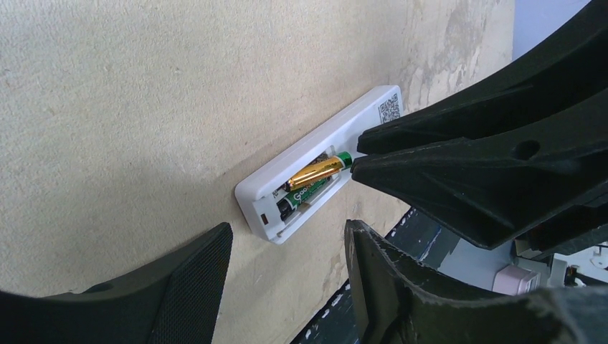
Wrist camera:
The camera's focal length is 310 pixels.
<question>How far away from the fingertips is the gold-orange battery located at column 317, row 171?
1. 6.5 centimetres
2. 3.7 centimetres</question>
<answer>2</answer>
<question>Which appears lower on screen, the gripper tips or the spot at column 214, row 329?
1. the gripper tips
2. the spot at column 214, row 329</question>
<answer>2</answer>
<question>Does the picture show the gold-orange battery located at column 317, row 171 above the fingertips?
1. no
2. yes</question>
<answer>2</answer>
